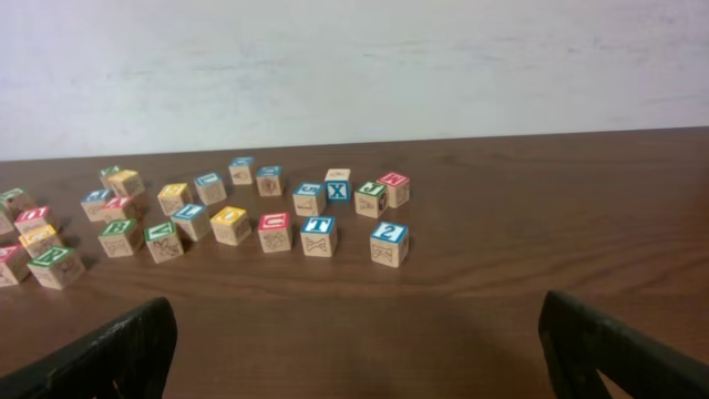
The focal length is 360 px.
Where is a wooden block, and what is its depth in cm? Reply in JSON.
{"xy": [388, 239], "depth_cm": 34.1}
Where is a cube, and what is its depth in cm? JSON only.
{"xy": [318, 232], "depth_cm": 36.0}
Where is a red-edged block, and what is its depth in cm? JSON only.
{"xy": [397, 183], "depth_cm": 43.2}
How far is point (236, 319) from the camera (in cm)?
31.2
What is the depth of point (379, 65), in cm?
56.1
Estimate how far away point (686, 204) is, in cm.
40.5
